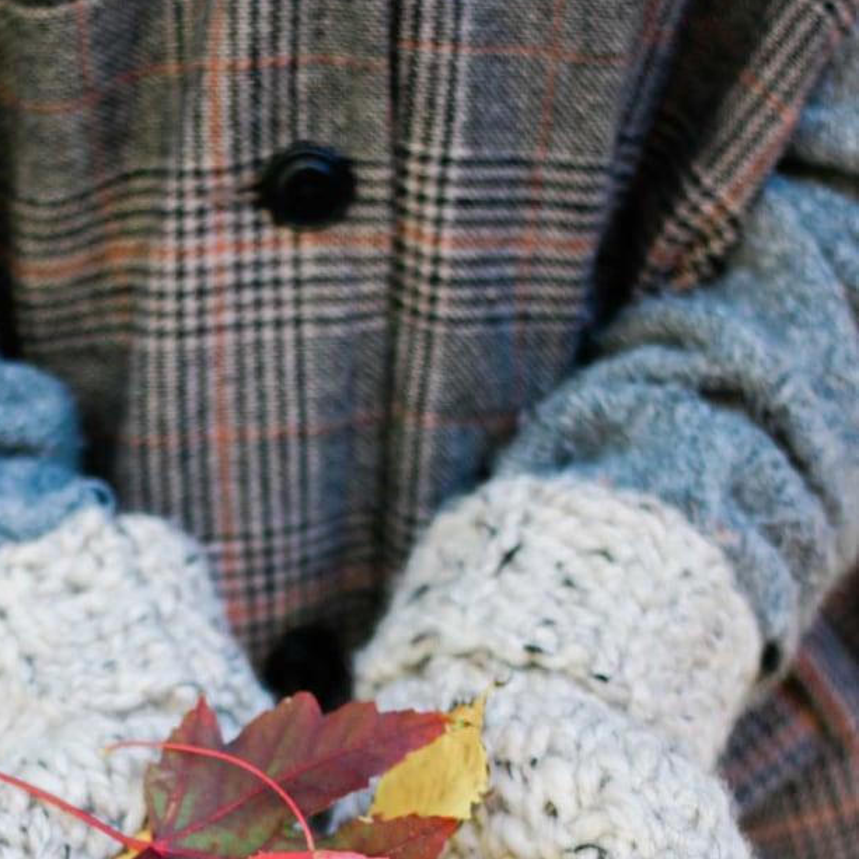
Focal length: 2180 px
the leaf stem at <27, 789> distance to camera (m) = 0.534
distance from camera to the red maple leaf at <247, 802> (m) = 0.552
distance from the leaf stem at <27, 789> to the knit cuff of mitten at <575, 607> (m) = 0.157
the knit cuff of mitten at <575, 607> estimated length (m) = 0.098
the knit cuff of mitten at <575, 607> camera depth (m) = 0.585
